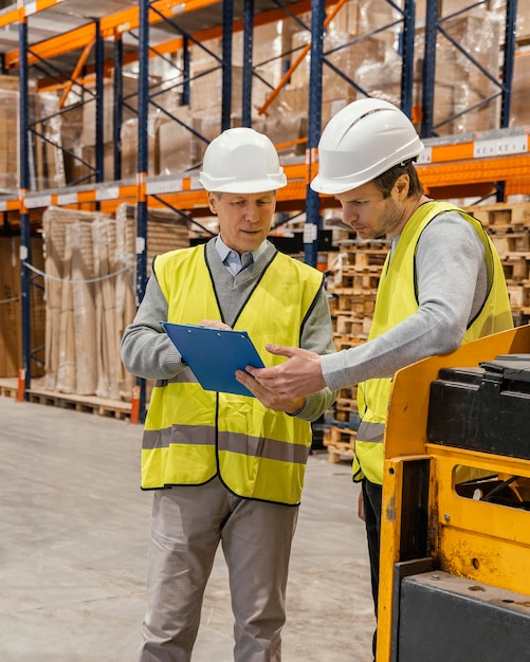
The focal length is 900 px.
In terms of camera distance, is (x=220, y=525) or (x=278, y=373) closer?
(x=278, y=373)

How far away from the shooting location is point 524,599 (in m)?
1.79

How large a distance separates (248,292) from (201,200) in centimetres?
715

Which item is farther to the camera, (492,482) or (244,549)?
(244,549)

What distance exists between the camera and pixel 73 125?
12.4 meters

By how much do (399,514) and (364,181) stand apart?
872mm

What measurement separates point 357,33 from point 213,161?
293 inches

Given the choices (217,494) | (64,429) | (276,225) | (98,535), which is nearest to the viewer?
(217,494)

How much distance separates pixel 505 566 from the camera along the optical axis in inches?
72.9

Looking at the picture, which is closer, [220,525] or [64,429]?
[220,525]

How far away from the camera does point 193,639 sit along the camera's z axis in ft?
8.87

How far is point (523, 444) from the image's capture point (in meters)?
1.79

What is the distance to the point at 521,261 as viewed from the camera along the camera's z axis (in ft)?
22.0

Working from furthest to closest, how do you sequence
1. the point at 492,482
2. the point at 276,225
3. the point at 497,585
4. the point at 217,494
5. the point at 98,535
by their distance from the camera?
the point at 276,225, the point at 98,535, the point at 217,494, the point at 492,482, the point at 497,585

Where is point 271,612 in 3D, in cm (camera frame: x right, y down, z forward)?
(2, 83, 267)

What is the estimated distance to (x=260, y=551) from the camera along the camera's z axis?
2.64 meters

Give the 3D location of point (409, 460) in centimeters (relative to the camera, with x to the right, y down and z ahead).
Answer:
(31, 27, 192)

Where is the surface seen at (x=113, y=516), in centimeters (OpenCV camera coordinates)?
(-100, 123, 598)

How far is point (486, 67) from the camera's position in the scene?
316 inches

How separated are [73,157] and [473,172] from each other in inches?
263

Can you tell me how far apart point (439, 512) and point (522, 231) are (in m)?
5.08

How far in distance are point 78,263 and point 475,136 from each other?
5.55 m

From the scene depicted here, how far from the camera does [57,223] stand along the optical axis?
1084cm
